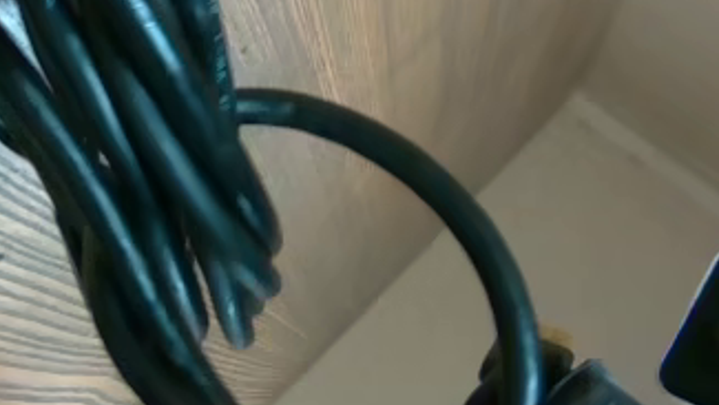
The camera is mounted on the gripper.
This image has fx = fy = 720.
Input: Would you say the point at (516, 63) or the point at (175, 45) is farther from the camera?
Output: The point at (516, 63).
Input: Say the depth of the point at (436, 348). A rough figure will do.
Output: Approx. 98 centimetres.
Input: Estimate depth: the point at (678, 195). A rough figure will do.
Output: Approx. 101 centimetres.
